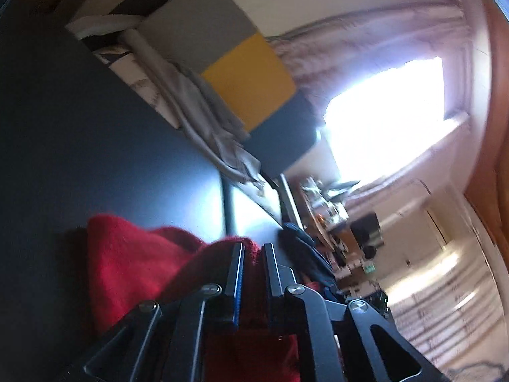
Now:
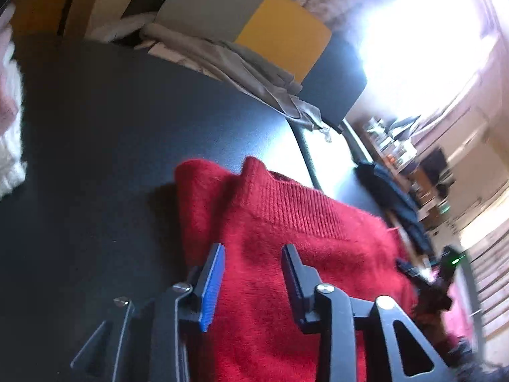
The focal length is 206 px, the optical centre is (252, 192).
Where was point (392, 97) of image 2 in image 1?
[337, 160]
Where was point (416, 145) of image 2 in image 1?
[348, 209]
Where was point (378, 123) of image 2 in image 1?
[315, 182]
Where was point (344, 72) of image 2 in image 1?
[296, 130]
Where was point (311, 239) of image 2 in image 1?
hidden
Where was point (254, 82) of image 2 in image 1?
[203, 122]
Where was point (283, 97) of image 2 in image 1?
[226, 142]
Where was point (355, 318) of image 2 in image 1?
on the gripper
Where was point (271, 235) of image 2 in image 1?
hidden
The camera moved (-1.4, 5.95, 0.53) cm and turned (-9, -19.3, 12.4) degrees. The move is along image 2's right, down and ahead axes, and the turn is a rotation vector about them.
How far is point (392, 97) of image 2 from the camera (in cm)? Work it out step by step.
Same point in image 1: (337, 160)
Lens distortion: too large to triangulate
Depth ≈ 123.0 cm
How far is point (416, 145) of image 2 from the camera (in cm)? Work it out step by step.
Same point in image 1: (348, 209)
Lens distortion: too large to triangulate
Depth ≈ 144.2 cm
